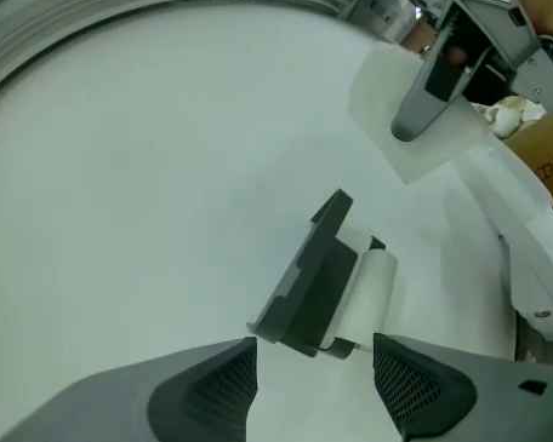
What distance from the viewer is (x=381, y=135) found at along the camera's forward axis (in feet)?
0.513

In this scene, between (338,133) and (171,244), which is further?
(338,133)

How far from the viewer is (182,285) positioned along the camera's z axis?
0.663 feet

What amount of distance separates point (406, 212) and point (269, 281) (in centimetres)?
27.6

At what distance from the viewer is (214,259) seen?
22.2cm

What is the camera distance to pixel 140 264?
0.204m

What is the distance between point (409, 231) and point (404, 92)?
0.237 metres

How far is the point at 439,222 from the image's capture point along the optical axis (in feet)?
0.947

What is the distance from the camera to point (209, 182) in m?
0.273

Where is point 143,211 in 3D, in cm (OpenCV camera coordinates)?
(-18.5, -1.8, 23.6)

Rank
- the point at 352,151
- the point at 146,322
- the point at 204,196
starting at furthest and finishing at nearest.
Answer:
the point at 352,151
the point at 204,196
the point at 146,322

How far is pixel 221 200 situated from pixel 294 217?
0.350 feet

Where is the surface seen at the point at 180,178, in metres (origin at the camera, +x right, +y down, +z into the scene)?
(-0.145, -0.066, 0.269)

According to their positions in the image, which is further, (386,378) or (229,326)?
(229,326)

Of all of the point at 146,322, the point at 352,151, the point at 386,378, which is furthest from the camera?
the point at 352,151

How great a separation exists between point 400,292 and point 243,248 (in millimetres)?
244

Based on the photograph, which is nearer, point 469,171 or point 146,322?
point 146,322

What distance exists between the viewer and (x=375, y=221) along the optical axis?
10.83 inches

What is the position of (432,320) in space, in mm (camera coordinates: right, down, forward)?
(257, 162, 209)

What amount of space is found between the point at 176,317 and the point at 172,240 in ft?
0.311

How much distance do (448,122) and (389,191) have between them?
0.690 feet

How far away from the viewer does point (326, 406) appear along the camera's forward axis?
0.501ft

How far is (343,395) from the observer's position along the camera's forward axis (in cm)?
16.0
